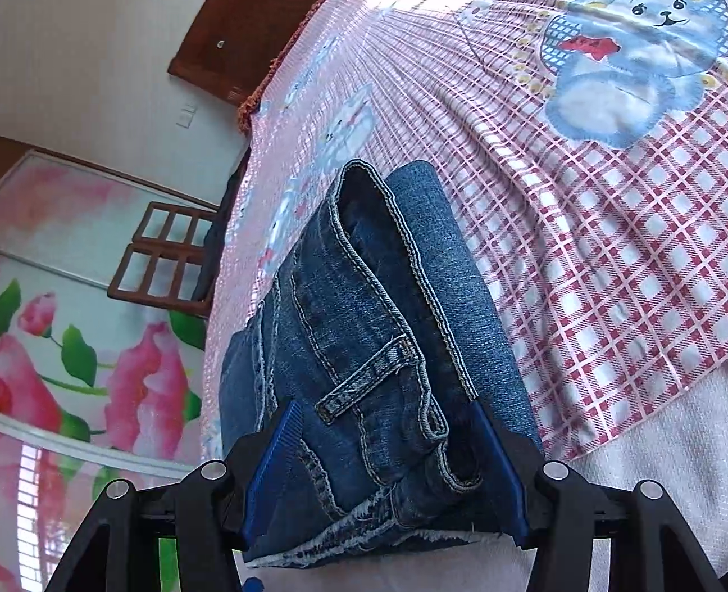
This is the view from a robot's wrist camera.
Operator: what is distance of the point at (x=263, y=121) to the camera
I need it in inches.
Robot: 44.5 in
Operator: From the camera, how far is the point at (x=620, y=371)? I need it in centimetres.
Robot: 9.5 cm
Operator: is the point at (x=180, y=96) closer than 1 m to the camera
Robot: No
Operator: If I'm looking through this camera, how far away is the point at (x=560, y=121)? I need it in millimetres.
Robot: 139 mm
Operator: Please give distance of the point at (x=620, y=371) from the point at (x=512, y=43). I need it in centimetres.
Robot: 22.8 cm
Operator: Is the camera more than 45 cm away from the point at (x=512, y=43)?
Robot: No
